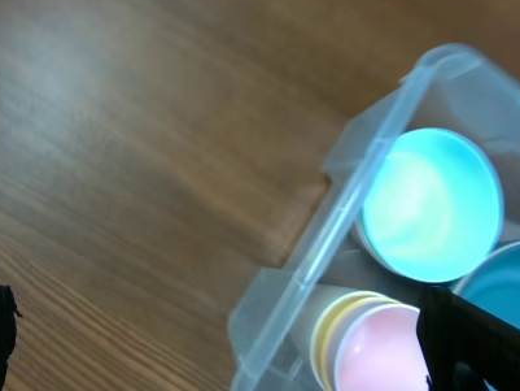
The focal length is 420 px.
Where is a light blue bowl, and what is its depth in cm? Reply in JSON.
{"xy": [433, 207], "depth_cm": 37.6}
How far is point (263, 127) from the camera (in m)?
0.388
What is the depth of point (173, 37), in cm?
38.5
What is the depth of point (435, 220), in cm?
37.6
